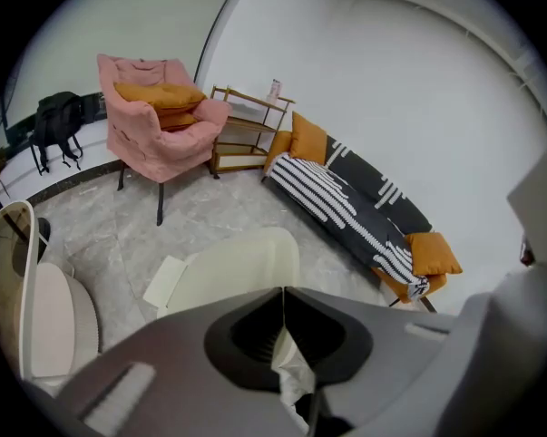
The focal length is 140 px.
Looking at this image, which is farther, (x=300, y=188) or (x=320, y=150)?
(x=320, y=150)

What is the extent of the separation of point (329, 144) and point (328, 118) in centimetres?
30.6

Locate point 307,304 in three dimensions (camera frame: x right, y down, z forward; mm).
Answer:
(21, 54, 75)

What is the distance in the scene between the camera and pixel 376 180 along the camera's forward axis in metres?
1.089

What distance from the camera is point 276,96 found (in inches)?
40.89

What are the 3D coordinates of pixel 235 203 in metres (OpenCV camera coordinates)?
(-0.284, -0.112, 0.996)

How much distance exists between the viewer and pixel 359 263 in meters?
1.069

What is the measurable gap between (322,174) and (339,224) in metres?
0.426

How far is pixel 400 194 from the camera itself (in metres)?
0.984

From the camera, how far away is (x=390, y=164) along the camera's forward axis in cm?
99.8

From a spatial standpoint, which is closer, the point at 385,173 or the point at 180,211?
the point at 180,211

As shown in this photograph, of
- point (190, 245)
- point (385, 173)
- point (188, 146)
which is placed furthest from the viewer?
point (385, 173)

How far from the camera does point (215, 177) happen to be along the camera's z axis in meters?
1.090

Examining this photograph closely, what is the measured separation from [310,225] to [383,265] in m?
0.652

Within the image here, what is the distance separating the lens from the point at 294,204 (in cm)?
128.7

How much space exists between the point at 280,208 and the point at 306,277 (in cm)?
60.0

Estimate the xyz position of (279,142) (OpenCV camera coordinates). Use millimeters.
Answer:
(45, -598, 995)

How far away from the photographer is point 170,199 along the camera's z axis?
2.593 ft

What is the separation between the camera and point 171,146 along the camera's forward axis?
481mm

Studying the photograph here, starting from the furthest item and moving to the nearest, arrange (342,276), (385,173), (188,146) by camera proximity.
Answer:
(385,173) > (342,276) > (188,146)

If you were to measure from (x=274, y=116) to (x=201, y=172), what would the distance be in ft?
3.370

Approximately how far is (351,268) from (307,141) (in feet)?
3.654

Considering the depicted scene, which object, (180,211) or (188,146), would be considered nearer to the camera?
(188,146)
